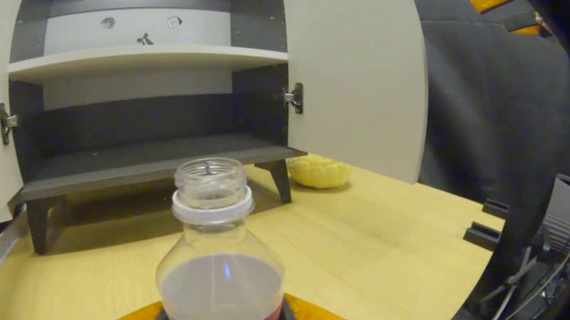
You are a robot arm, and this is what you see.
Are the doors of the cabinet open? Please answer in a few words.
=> Yes, they are open.
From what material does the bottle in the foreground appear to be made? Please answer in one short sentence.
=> The bottle appears to be made of clear plastic.
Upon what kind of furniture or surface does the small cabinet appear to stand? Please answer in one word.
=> Table
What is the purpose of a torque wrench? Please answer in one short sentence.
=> A torque wrench is used to tighten a fastener to a specified torque.
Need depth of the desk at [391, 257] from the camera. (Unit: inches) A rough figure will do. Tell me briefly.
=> It's roughly 13 inches from the lens.
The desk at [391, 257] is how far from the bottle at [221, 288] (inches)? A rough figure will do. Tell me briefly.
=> Around 13 inches.
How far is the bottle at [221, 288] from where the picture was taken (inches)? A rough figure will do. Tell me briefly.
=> Somewhere near 4 inches.
